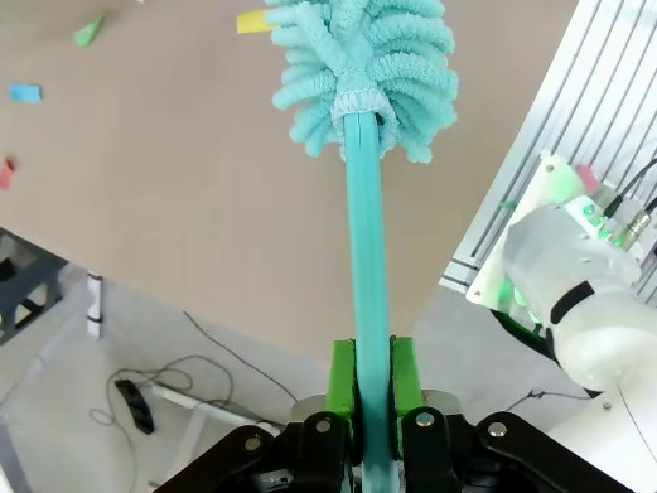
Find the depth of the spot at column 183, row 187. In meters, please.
0.471 m.

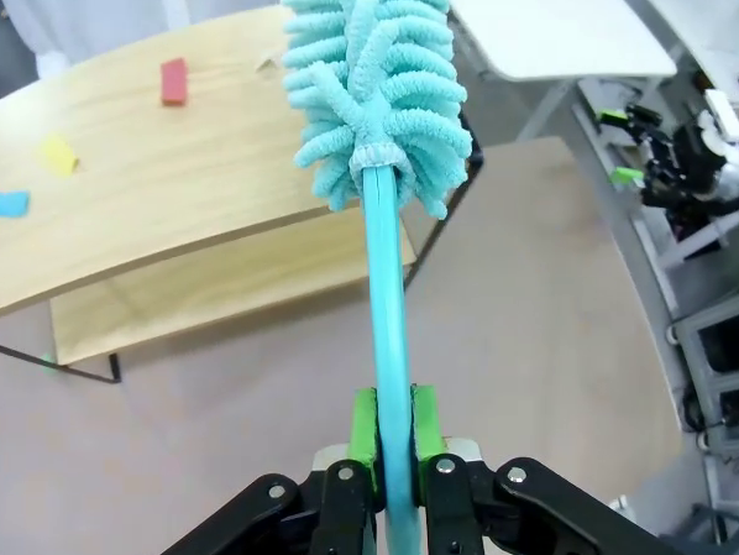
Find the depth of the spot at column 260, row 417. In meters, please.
0.545 m.

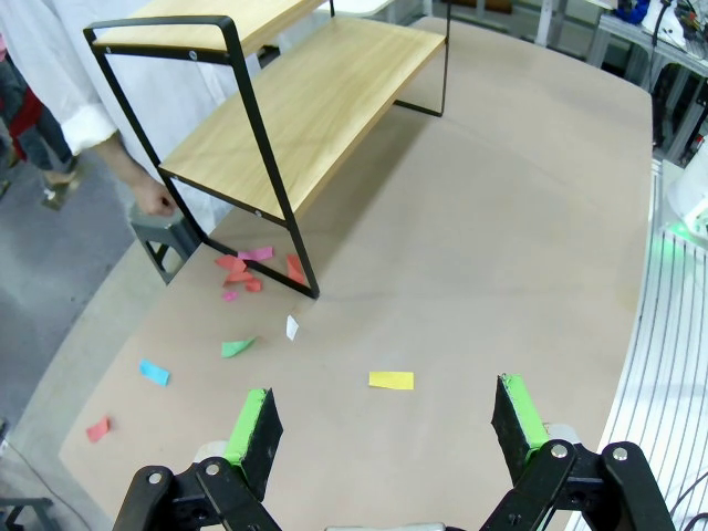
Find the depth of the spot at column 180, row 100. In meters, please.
0.617 m.

